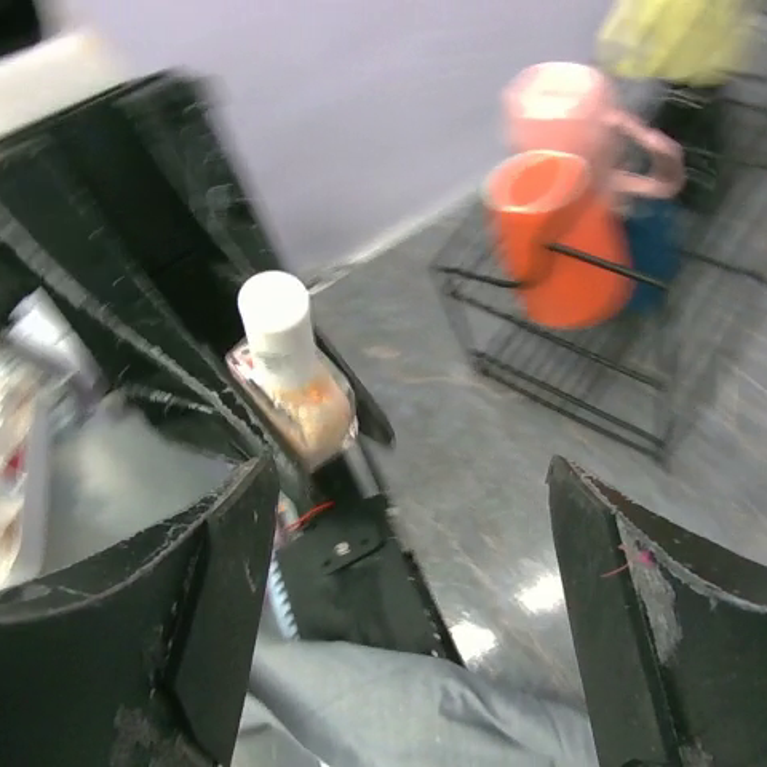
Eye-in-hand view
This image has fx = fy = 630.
Q: The white cap at (274, 302) is the target. Which way does the orange cup at (540, 198) have to move in the image to reach it, right or left?
A: Left
Q: Would the fingertips stop short of being level with the orange cup at (540, 198) if the gripper moved 10 cm the way it points? (yes/no)
A: Yes
Q: Judging by depth from the camera, is the white cap at (274, 302) closer or farther than the orange cup at (540, 198)?
A: Closer
